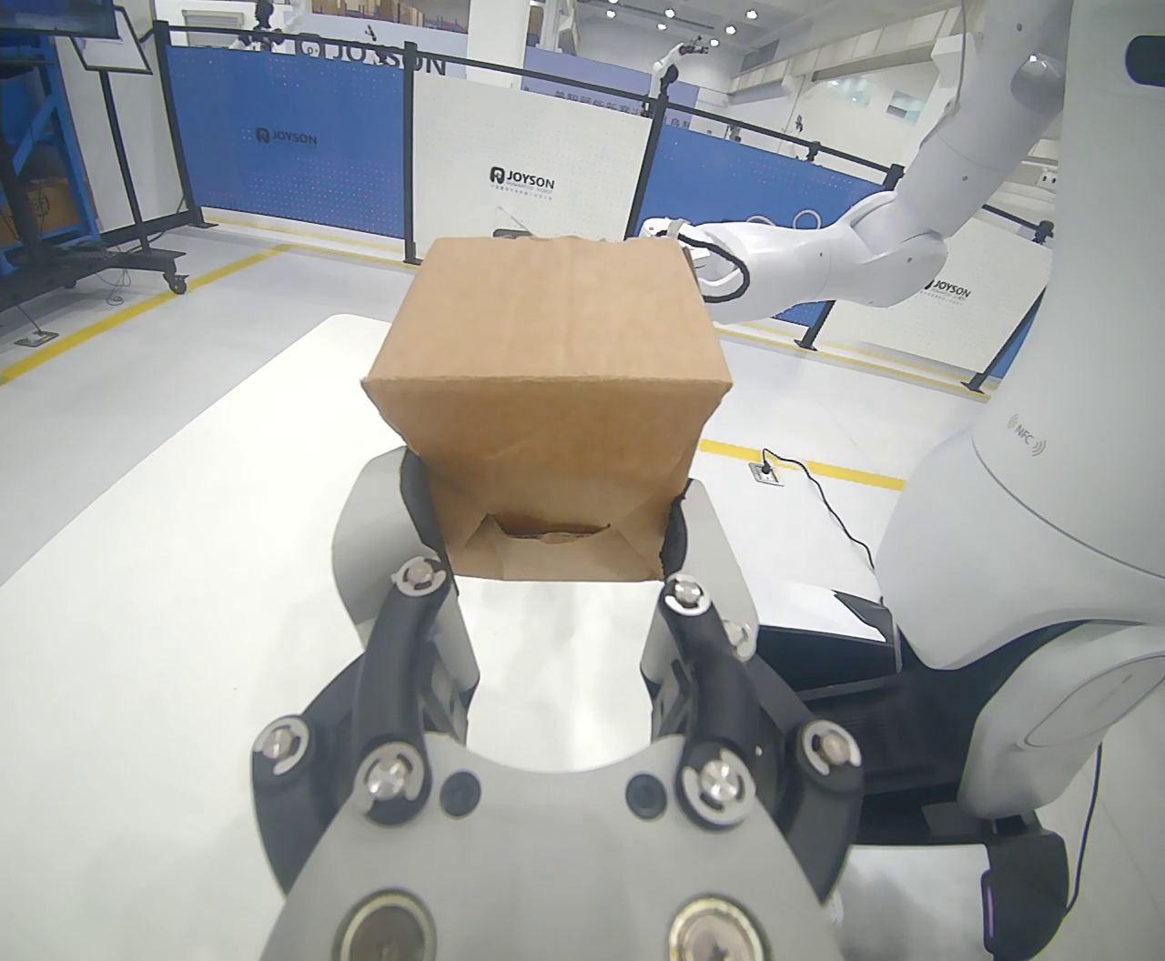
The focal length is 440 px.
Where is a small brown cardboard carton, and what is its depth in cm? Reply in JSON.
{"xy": [556, 379], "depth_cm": 8.6}
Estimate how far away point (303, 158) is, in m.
2.637
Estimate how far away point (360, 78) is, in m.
2.354
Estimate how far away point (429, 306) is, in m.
0.105
